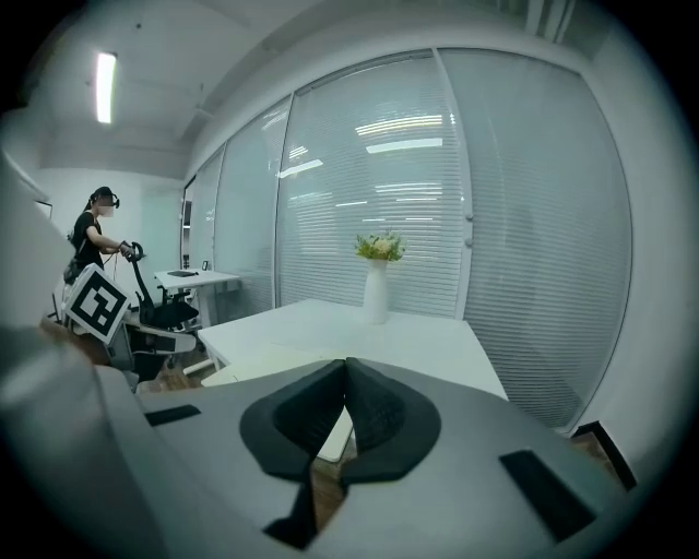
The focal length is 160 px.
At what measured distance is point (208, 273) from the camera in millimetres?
1317

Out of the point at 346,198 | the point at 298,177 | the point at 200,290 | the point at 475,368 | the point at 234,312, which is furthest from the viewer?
the point at 234,312

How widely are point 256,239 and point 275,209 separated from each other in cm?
29.6

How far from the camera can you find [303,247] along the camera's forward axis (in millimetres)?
922

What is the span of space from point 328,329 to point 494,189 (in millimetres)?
846

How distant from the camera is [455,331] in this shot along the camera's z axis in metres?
0.491

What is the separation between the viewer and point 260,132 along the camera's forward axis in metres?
1.057

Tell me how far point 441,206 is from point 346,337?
24.60 inches

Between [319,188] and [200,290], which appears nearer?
[319,188]

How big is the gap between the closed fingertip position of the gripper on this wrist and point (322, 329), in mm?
432

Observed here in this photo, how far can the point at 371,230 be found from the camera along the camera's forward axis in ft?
2.431

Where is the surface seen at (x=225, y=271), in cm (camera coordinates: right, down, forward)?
(-119.2, -5.2, 136.7)

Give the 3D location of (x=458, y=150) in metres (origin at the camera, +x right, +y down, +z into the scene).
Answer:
(0.470, -0.550, 0.532)

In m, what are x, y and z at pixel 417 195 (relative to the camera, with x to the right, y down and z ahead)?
(0.292, -0.347, 0.638)

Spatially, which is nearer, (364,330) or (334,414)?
(334,414)

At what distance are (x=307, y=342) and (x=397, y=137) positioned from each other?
942 mm

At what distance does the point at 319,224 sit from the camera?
0.861 metres

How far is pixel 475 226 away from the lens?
555mm

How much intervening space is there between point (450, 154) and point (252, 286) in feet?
4.834

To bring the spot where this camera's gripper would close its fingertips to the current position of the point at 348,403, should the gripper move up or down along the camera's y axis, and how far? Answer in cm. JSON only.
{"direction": "down", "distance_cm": 3.3}

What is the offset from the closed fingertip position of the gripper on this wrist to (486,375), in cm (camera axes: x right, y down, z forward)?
(30.1, 15.9, 15.5)

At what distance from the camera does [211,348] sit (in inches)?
13.48

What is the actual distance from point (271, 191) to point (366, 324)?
1065mm

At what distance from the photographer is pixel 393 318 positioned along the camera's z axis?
0.631m

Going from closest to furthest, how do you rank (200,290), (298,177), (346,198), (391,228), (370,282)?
1. (370,282)
2. (391,228)
3. (346,198)
4. (298,177)
5. (200,290)

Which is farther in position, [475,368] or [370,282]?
[370,282]

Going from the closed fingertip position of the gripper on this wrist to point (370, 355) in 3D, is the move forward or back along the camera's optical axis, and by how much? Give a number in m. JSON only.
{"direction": "forward", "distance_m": 0.267}
